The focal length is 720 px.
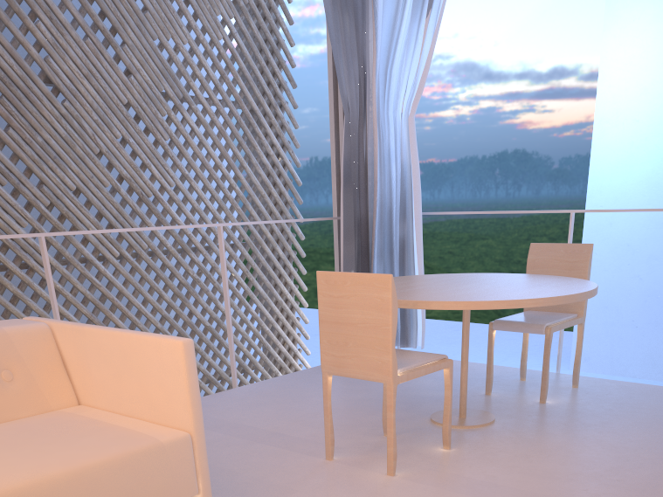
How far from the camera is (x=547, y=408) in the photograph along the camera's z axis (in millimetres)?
1956

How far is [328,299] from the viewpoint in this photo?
5.08 ft

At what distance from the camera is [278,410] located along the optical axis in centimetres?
203

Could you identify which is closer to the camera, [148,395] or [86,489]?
[86,489]

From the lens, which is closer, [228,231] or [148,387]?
[148,387]

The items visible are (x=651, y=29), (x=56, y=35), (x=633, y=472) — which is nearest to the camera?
(x=633, y=472)

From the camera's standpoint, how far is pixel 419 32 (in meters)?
2.55

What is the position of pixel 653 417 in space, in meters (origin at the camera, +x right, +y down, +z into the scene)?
(0.84, 0.41, 1.84)

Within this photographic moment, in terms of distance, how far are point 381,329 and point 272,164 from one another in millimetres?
3844

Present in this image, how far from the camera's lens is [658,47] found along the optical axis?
8.15m

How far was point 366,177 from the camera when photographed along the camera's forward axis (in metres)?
2.68

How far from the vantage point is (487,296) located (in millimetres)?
1621

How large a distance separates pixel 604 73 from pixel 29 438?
328 inches

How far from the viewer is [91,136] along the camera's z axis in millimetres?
3951

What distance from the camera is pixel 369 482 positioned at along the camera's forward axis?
1432 millimetres

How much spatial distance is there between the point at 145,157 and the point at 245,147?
2.66 feet

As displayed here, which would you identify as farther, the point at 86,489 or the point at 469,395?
the point at 469,395

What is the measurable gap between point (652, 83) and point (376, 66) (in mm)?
6361

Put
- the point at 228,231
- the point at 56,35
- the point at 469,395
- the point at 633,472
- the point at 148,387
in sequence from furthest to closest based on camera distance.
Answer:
the point at 228,231 → the point at 56,35 → the point at 469,395 → the point at 633,472 → the point at 148,387

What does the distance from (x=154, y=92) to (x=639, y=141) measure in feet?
18.6

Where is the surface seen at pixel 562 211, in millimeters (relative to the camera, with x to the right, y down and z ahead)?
(707, -102, 2387)

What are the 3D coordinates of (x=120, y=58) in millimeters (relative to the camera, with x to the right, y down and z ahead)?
(-1028, -850, 4158)

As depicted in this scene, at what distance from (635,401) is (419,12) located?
131 cm
